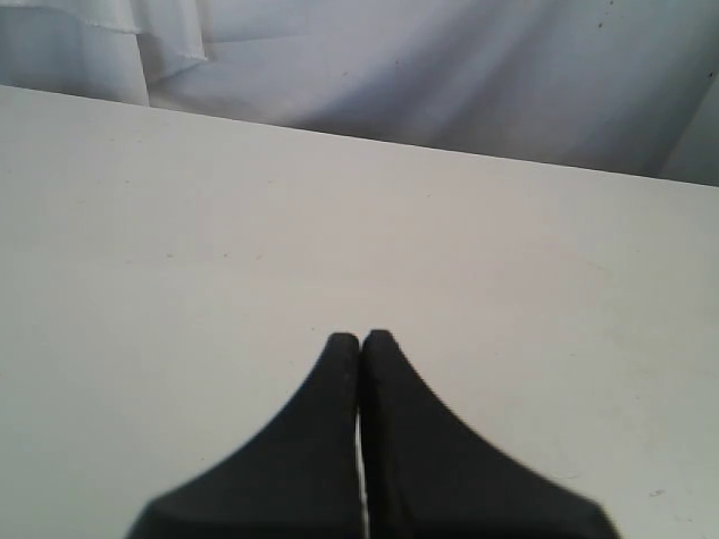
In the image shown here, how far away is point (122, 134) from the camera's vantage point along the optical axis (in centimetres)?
60.7

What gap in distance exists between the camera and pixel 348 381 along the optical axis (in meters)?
0.093

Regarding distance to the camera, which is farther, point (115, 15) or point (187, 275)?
point (115, 15)

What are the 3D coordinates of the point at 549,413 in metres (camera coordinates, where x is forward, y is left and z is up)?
(0.359, -0.119, -0.090)

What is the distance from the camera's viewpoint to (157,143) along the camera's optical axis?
59.9 cm

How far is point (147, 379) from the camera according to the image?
0.344m

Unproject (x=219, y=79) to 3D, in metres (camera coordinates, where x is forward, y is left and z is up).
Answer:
(0.799, 0.202, 0.274)

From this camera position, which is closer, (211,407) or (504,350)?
(211,407)

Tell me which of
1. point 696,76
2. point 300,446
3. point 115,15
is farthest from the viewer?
point 696,76

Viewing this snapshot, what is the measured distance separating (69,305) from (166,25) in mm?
513

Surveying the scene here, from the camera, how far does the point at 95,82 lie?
0.770m

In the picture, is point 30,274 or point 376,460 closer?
point 376,460

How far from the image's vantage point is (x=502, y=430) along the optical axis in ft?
1.129

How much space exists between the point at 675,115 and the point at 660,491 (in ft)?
2.237

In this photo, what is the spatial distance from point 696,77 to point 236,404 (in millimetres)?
796

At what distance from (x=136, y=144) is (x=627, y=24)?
64.6cm

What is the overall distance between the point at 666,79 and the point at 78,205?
0.775 m

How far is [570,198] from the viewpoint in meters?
0.610

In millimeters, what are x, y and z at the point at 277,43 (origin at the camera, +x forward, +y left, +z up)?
(764, 113, 313)

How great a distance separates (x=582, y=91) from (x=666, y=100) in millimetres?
127

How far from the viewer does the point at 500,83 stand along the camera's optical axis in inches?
31.20

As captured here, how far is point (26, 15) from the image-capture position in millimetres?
720

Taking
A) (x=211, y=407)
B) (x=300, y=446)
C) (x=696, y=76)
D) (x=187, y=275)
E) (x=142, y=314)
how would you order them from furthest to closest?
(x=696, y=76) → (x=187, y=275) → (x=142, y=314) → (x=211, y=407) → (x=300, y=446)
